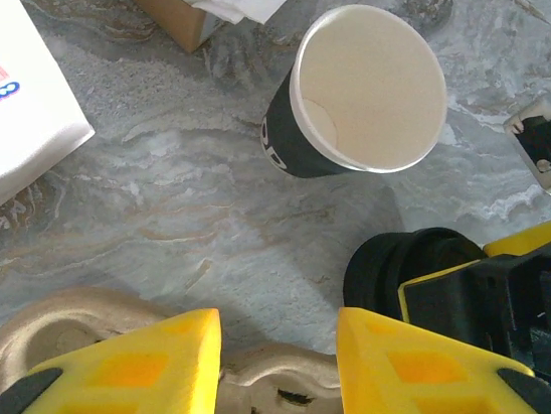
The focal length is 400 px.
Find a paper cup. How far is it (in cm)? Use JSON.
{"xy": [368, 87], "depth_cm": 24.9}
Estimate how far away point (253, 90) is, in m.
0.298
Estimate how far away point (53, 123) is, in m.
0.193
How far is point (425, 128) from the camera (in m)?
0.212
